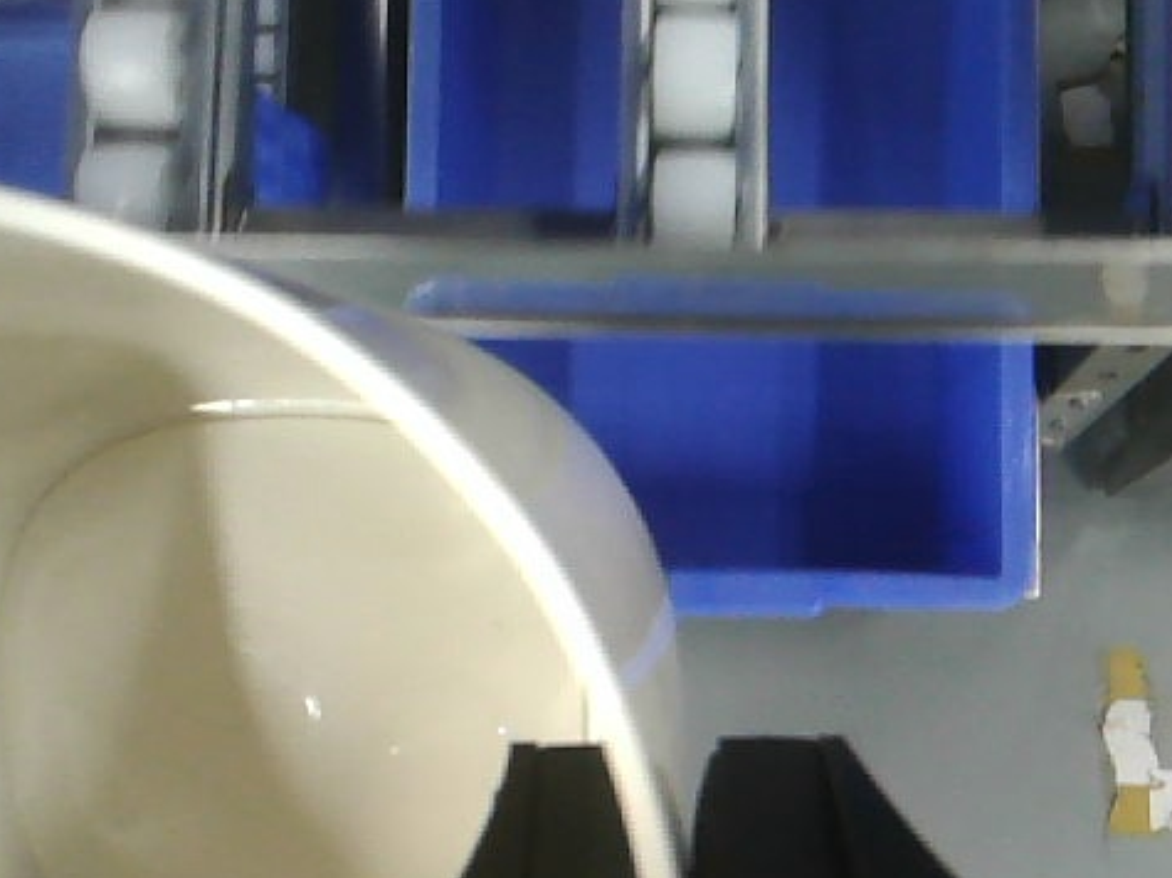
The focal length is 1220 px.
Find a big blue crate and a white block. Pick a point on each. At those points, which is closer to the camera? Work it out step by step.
Big blue crate: at (810, 477), depth ≈ 81.2 cm
White block: at (694, 43), depth ≈ 32.1 cm
Depths: 32.1 < 81.2
Closer: white block
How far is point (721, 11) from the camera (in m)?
0.33
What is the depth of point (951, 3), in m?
0.77
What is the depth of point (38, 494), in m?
0.17
